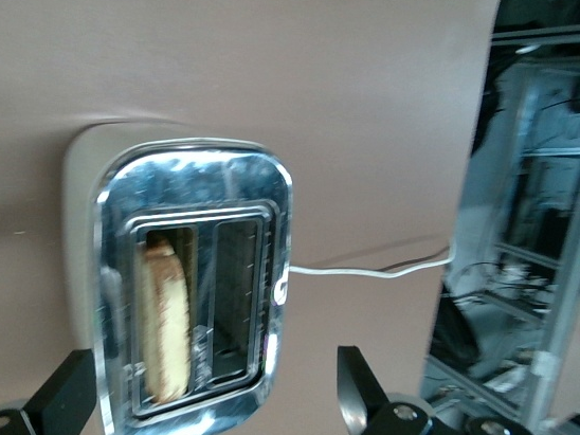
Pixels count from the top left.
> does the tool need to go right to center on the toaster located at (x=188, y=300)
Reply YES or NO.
NO.
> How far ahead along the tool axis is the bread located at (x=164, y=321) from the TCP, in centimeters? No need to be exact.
11 centimeters.
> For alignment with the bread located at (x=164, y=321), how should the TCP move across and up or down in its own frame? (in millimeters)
42 millimeters to the left, 31 millimeters down.
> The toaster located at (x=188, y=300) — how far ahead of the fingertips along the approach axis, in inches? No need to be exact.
5 inches.
